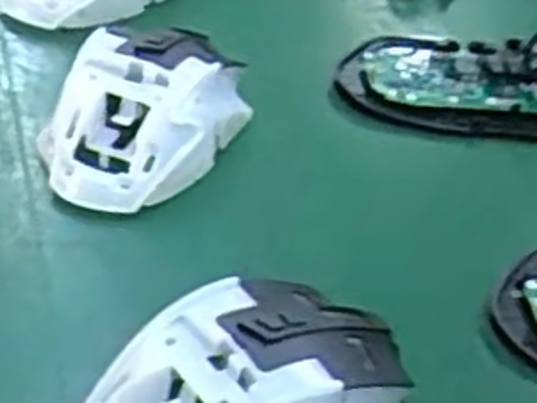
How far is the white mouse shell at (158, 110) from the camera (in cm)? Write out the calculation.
Opposite edges: (48, 118), (251, 118)
Real size ≈ 8.3 cm
Size in the image = 251 - 48 = 203 px
Focal length ≈ 1100 px
Distance = focal length * real size / size in the image = 1100 * 8.3 / 203 = 45.0 cm
